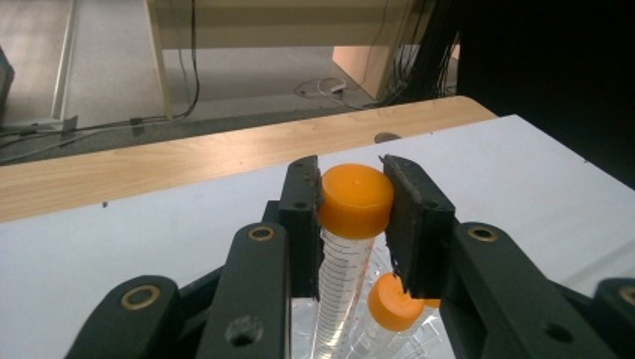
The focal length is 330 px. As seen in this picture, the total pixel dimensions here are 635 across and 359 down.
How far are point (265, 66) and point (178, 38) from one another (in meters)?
0.85

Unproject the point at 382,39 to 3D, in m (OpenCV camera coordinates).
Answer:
(0.339, -0.705, 1.637)

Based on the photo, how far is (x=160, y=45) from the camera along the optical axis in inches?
50.32

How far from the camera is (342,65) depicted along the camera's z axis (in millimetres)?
2163

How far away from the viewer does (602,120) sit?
3.009 feet

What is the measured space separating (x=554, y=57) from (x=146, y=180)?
120.6cm

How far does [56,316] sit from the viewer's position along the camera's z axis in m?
0.21

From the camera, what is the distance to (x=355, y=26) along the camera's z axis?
1.54 m

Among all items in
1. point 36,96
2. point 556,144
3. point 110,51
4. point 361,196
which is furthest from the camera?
point 110,51

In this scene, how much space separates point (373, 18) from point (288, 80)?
64.3 cm

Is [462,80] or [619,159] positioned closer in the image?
[619,159]

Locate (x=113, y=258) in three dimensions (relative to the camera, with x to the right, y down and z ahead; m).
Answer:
(-0.157, 0.062, 0.249)

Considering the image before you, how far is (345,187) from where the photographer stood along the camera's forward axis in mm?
94

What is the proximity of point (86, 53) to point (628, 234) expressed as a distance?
2.40 m

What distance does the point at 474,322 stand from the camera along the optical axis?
0.221 ft

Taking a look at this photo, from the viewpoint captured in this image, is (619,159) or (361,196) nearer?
(361,196)

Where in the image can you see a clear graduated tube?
(355,201)

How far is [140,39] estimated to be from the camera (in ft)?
6.93
